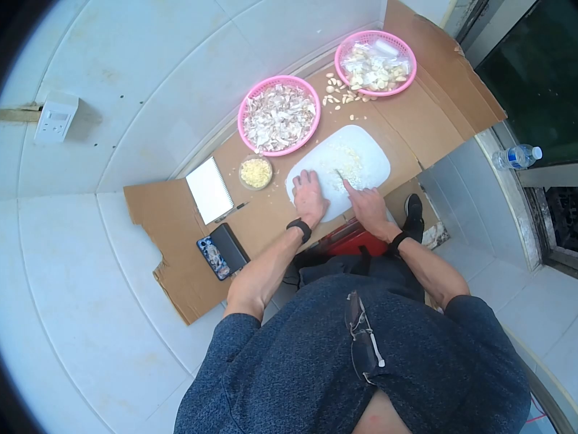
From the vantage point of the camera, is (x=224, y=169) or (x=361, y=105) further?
(x=224, y=169)

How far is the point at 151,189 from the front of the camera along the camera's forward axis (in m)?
0.658

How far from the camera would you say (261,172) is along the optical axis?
64.9cm

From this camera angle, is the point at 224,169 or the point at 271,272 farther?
the point at 224,169

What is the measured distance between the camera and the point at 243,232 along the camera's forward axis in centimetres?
74.3

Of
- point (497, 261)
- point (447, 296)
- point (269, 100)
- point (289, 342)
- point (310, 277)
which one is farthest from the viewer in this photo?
point (497, 261)

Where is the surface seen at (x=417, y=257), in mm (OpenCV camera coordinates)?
(286, 90, 430)

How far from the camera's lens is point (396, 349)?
182 mm

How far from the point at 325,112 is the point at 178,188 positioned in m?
0.571

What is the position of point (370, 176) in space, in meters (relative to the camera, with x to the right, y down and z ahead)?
(0.242, -0.123, 0.624)

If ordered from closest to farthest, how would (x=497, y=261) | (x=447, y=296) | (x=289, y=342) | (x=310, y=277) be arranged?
(x=289, y=342)
(x=447, y=296)
(x=310, y=277)
(x=497, y=261)

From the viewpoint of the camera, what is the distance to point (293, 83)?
0.591 meters

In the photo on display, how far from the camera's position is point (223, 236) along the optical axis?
744 millimetres

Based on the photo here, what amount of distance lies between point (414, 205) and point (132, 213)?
4.793 feet

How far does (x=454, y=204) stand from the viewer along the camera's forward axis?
937 mm

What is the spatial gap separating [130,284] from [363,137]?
2.559ft

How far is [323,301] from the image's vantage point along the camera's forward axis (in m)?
0.349

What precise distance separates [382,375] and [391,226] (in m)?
0.437

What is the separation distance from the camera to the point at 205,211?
30.22 inches

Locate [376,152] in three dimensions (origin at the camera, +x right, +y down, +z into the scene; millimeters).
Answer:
(257, -197, 610)

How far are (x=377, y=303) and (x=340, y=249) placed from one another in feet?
2.299

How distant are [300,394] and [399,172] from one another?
0.625 meters

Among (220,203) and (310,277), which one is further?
(220,203)
